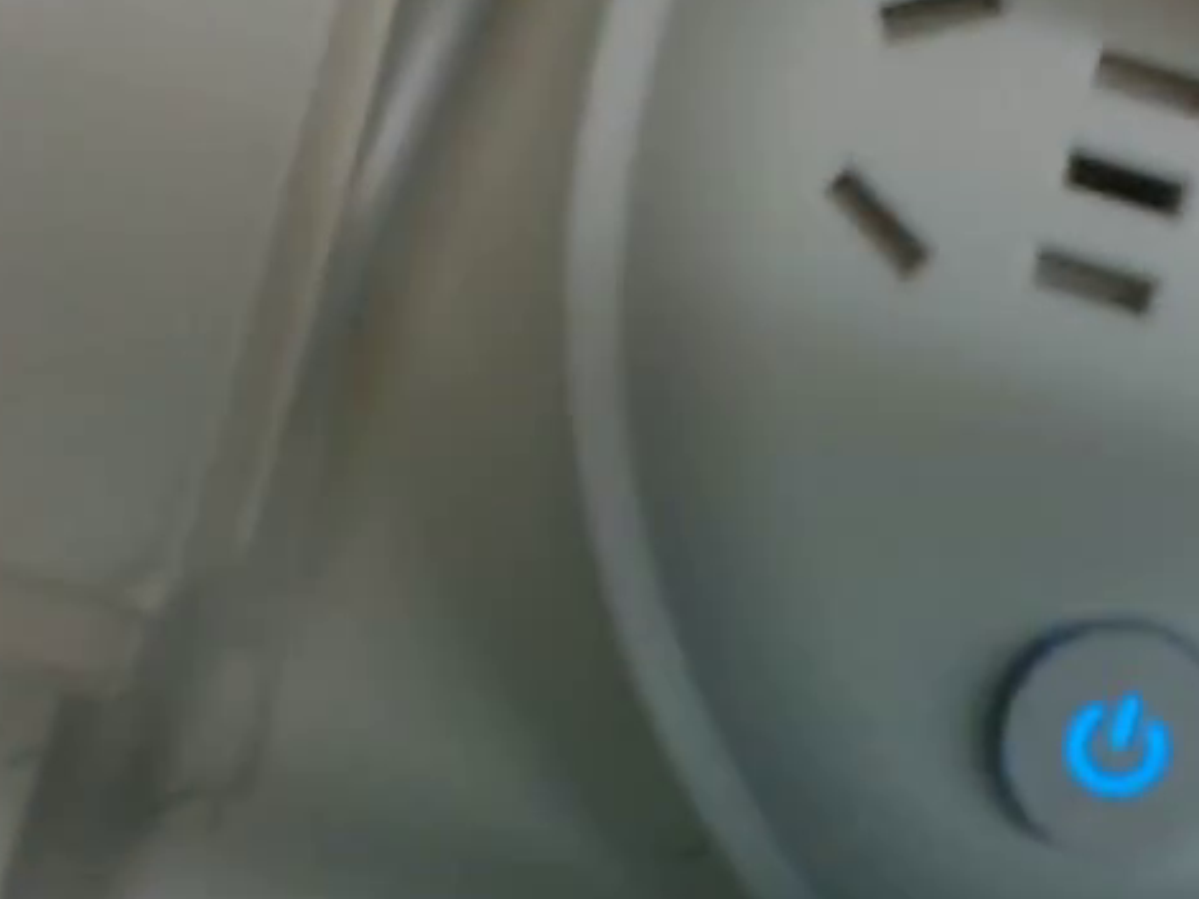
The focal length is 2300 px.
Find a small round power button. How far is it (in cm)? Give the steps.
Pixel: (1113, 729)
Edge pixels: (1118, 625), (1118, 856)
Apparent span = 856 - 625 = 231 px
Real span ≈ 1.5 cm
Depth = focal length * real span / apparent span = 2300 * 1.5 / 231 = 14.9 cm
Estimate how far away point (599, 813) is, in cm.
18.5
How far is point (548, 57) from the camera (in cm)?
17.1
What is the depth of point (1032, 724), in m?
0.147
